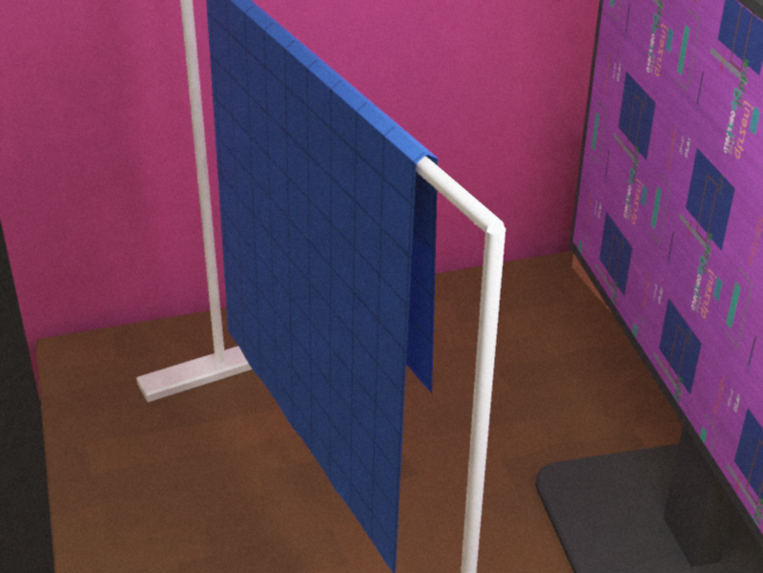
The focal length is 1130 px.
Estimate the distance between the camera and pixel (365, 493). Use cm. Just the number.
Answer: 79.3
Based on this photo, what's the distance between pixel (283, 421) and pixel (447, 318)? Use cm. Just the number.
Answer: 22.8
Distance of pixel (368, 3) from the lens? Use cm. Just the number.
Answer: 107.4
From the camera, how far is pixel (617, 453)? Use cm. Just the number.
Answer: 101.0
Check whether the distance from the camera to pixel (359, 25) is below 60 cm. (yes/no)
Answer: no
